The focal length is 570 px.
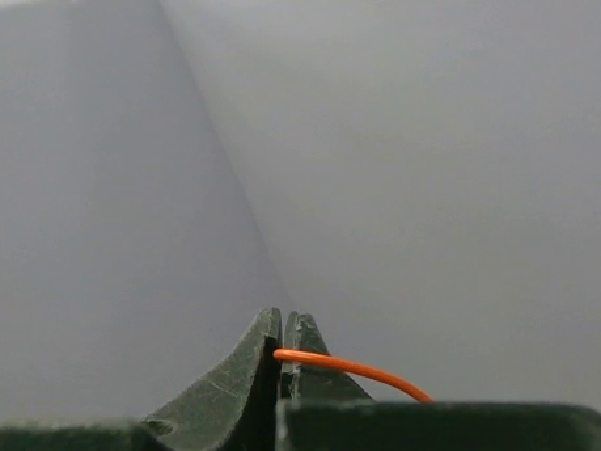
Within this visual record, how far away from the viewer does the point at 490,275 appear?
29.18 inches

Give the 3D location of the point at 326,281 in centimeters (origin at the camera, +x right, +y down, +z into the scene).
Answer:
(4.5, 9.5, 96.2)

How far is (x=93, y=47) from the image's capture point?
849 millimetres

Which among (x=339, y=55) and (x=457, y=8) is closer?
(x=457, y=8)

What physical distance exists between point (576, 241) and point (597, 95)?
0.556 ft

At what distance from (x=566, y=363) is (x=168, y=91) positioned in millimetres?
713

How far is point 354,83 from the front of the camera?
2.477 feet

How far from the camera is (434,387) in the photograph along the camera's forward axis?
902 millimetres

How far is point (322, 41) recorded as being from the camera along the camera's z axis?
757 mm

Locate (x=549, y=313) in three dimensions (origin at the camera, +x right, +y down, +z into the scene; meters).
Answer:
(0.316, 0.112, 0.707)

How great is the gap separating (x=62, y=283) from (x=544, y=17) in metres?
0.672

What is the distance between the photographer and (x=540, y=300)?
0.708 m

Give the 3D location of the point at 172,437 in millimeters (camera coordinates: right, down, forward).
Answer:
(-16, 26, 70)

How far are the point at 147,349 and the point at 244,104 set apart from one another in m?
0.409

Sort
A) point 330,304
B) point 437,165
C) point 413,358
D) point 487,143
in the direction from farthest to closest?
point 330,304 > point 413,358 > point 437,165 > point 487,143

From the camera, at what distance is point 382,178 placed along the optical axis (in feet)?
2.598

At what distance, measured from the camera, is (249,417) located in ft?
0.266

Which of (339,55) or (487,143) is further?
(339,55)

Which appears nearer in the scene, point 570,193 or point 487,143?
point 570,193

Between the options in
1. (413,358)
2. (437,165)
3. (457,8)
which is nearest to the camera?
(457,8)

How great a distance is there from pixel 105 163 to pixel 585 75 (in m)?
0.637

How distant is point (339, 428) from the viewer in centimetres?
3.3

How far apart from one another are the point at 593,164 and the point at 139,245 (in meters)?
0.625
